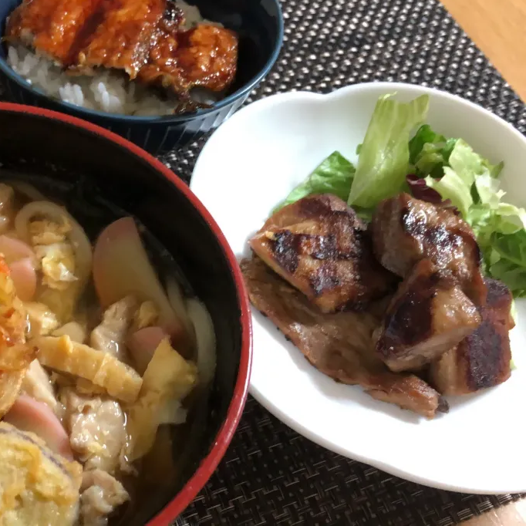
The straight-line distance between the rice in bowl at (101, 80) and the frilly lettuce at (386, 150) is 11.6 cm.
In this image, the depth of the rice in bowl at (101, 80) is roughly 34.5 cm.
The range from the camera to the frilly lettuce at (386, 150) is 36.0 cm.
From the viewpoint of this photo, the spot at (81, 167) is 28.2 cm away.
